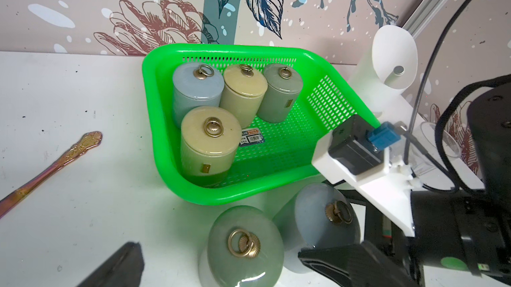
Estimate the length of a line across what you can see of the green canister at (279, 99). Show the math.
True size ≈ 10.7 cm
Edges: (276, 122), (285, 65)
Size in the image = √((285 − 276)² + (122 − 65)²) = 58 px
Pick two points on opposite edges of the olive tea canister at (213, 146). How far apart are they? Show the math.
True size ≈ 7.1 cm
Edges: (180, 146), (237, 147)
Size in the image = √((237 − 180)² + (147 − 146)²) = 57 px
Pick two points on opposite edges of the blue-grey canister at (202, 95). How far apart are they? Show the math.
True size ≈ 7.0 cm
Edges: (173, 95), (220, 95)
Size in the image = 220 − 173 = 47 px
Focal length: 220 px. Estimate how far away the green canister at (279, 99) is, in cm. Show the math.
Depth = focal length × true size / size in the image = 220 × 10.7 / 58 = 40.6 cm
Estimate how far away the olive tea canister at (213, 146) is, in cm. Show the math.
Depth = focal length × true size / size in the image = 220 × 7.1 / 57 = 27.4 cm
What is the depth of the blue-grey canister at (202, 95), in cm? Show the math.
Depth = focal length × true size / size in the image = 220 × 7.0 / 47 = 32.8 cm
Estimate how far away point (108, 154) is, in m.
0.332
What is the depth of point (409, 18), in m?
0.724
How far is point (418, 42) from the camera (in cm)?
72.7
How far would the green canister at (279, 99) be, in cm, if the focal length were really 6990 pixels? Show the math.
Depth = focal length × true size / size in the image = 6990 × 10.7 / 58 = 1289.5 cm
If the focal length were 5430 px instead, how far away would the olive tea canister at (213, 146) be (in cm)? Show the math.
Depth = focal length × true size / size in the image = 5430 × 7.1 / 57 = 676.4 cm
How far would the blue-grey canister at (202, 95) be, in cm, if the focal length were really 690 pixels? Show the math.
Depth = focal length × true size / size in the image = 690 × 7.0 / 47 = 102.8 cm
